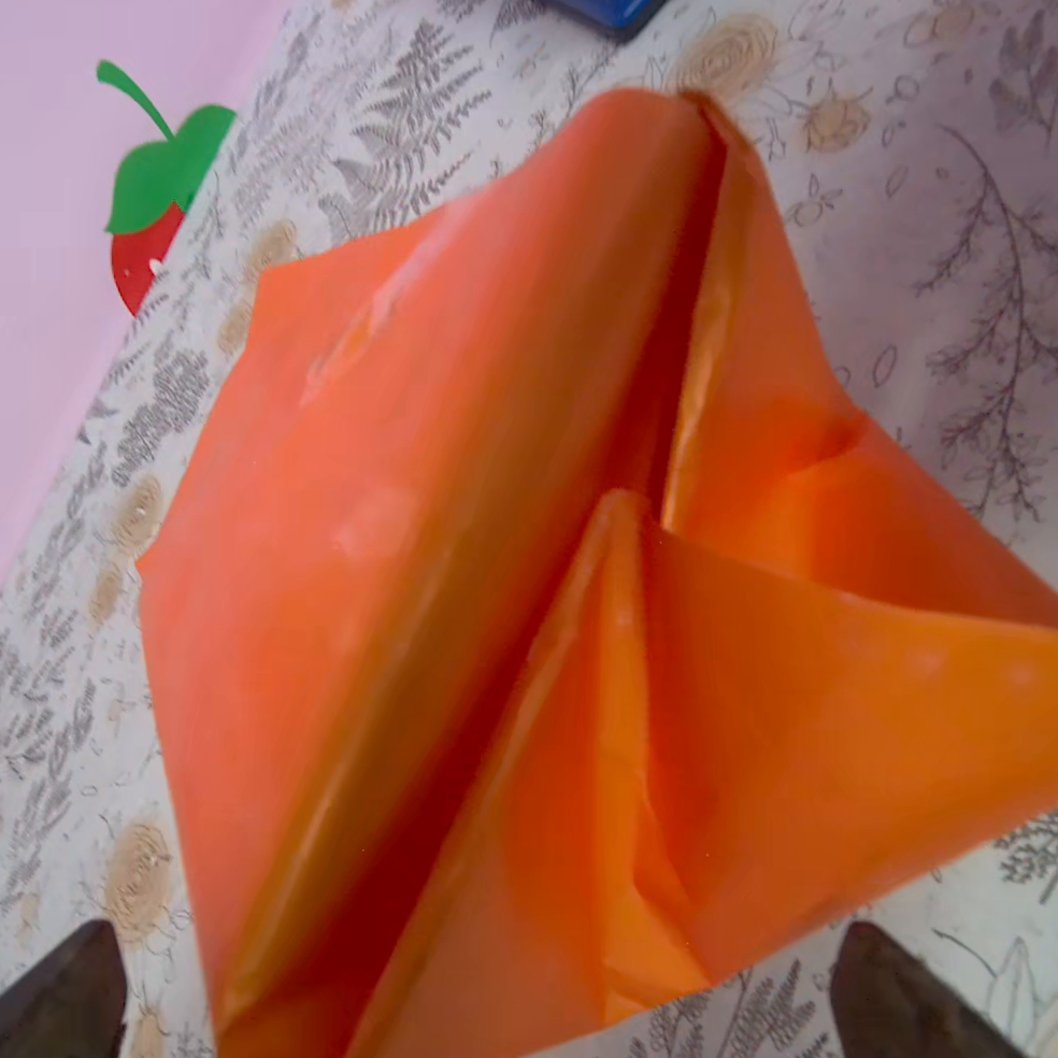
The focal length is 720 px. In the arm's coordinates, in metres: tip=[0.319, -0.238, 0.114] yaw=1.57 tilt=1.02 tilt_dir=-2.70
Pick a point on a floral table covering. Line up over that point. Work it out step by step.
Floral table covering: at (1003, 59)
Where the gripper would land: (727, 915)
Offset right in the image ≈ 0.102 m
Offset up in the image ≈ 0.197 m
Image right, in the arm's axes = (cos(yaw), sin(yaw)) = (cos(1.57), sin(1.57)) = (0.001, 1.000)
Image up, in the arm's axes = (-sin(yaw), cos(yaw)) = (-1.000, 0.001)
Move = offset right × image right + offset up × image up = 0.102 × (0.001, 1.000) + 0.197 × (-1.000, 0.001) = (-0.197, 0.102) m
Goal = tip + move = (0.319, -0.238) + (-0.197, 0.102) = (0.122, -0.136) m
Length of the move = √((-0.197)² + 0.102²) = 0.222 m
Lined up to begin with (within 0.02 m)? 0.222 ≥ 0.02, so no
